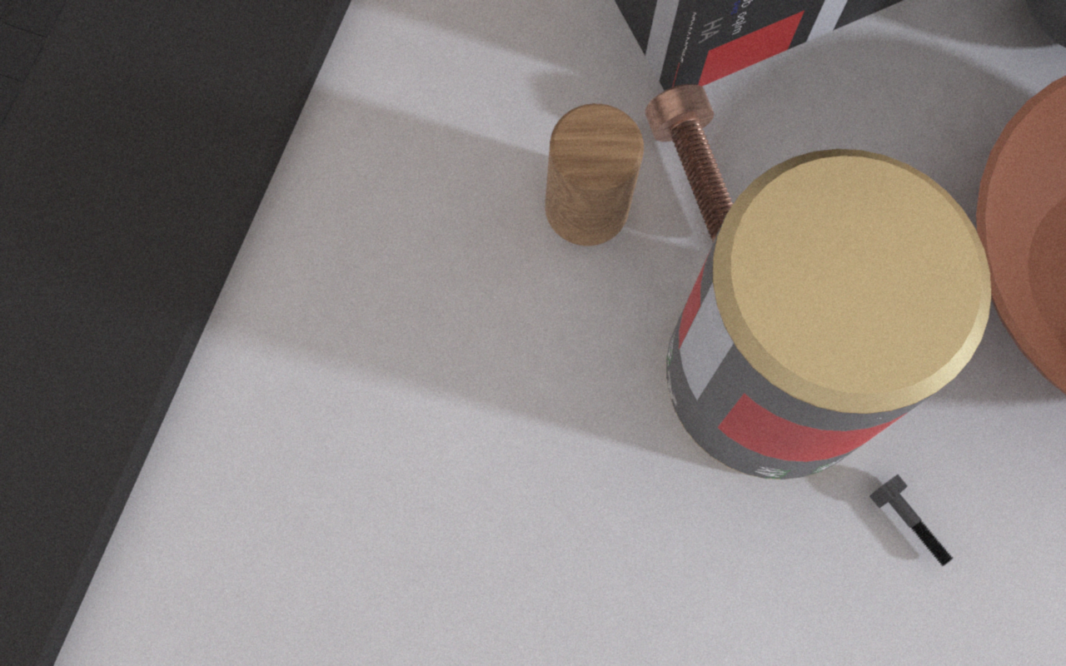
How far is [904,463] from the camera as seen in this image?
16.78 inches

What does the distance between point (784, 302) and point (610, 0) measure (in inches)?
7.60

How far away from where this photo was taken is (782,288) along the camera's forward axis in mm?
327

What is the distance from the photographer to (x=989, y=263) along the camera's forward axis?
1.323 ft

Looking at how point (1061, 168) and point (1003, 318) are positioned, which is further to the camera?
point (1061, 168)

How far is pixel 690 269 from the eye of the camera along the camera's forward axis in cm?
44.4

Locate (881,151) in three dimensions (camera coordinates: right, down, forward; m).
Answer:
(0.128, -0.067, 0.459)

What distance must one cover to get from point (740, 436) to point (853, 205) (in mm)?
84

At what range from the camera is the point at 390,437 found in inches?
16.73

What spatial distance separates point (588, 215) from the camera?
416 millimetres

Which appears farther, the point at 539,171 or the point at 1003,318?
the point at 539,171

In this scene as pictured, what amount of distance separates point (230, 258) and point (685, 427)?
0.548 feet

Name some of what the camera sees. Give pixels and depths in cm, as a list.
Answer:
- cylinder (592,173): 39.6 cm

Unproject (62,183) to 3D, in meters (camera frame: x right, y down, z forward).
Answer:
(-0.164, -0.052, 0.436)

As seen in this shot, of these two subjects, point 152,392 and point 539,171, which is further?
point 539,171

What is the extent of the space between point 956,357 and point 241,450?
0.763 feet

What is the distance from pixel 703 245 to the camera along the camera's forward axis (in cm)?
44.7

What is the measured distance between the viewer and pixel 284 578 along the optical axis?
41.1 centimetres
